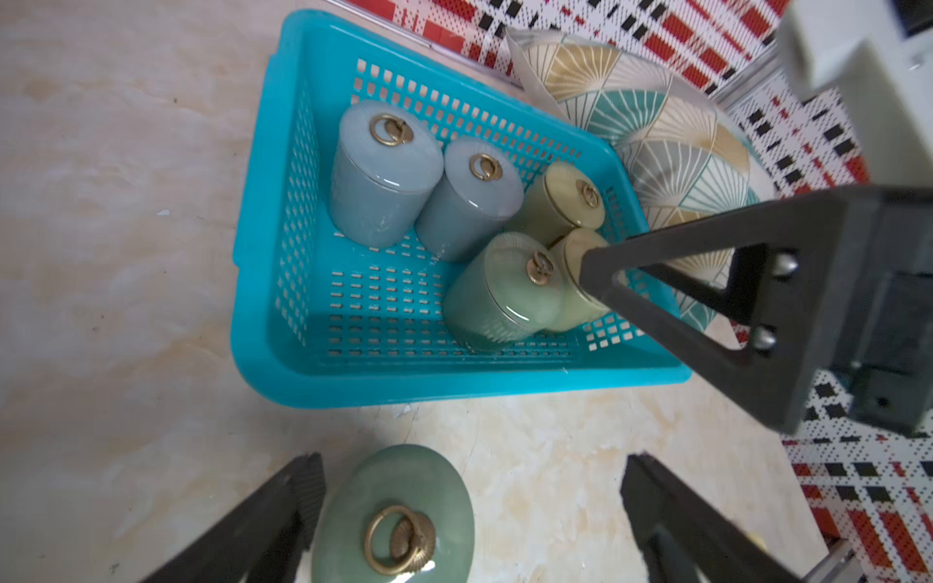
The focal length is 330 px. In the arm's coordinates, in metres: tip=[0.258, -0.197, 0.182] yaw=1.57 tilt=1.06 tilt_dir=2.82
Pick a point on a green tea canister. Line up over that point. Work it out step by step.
Green tea canister: at (395, 514)
Where the gripper would land: (387, 477)
Error right in the picture ≈ 0.004 m
Error up in the picture ≈ -0.014 m
Picture right, in the arm's axes = (cos(yaw), sin(yaw)) = (cos(1.57), sin(1.57)) = (0.001, 1.000)
Picture up, in the arm's axes = (-sin(yaw), cos(yaw)) = (-1.000, 0.001)
Move = error right × picture right + error up × picture up = 0.004 × (0.001, 1.000) + (-0.014) × (-1.000, 0.001) = (0.014, 0.004) m
Target = tip + move = (0.258, -0.197) + (0.014, 0.004) = (0.272, -0.193) m
Distance to move = √(0.014² + 0.004²) = 0.015 m
Lined up before the move (within 0.02 m)? 0.015 < 0.02, so yes
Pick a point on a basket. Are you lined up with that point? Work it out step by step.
Basket: at (455, 389)
Where the gripper would land: (387, 477)
Error right in the picture ≈ 0.027 m
Error up in the picture ≈ 0.039 m
Picture right, in the arm's axes = (cos(yaw), sin(yaw)) = (cos(1.57), sin(1.57)) = (0.001, 1.000)
Picture up, in the arm's axes = (-sin(yaw), cos(yaw)) = (-1.000, 0.001)
Move = error right × picture right + error up × picture up = 0.027 × (0.001, 1.000) + 0.039 × (-1.000, 0.001) = (-0.039, 0.027) m
Target = tip + move = (0.258, -0.197) + (-0.039, 0.027) = (0.219, -0.170) m
Distance to move = √((-0.039)² + 0.027²) = 0.047 m
Lined up (within 0.02 m)? 0.047 ≥ 0.02, so no
